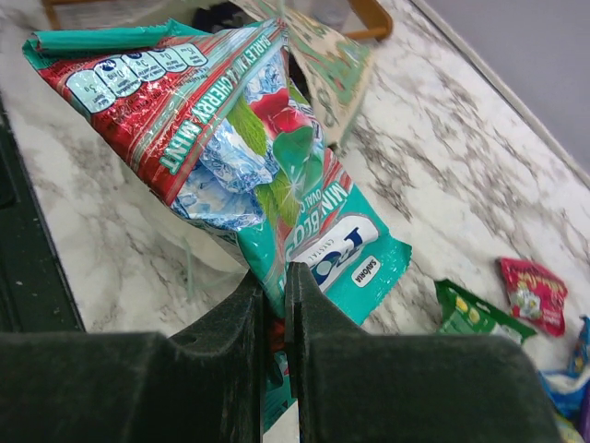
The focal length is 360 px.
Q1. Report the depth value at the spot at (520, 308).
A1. 16.3 inches

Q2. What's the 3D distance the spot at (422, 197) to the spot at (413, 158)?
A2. 2.5 inches

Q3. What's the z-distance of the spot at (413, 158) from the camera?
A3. 20.3 inches

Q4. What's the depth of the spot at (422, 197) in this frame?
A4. 19.1 inches

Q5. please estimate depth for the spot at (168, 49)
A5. 4.4 inches

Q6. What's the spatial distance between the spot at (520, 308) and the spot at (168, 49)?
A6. 17.7 inches

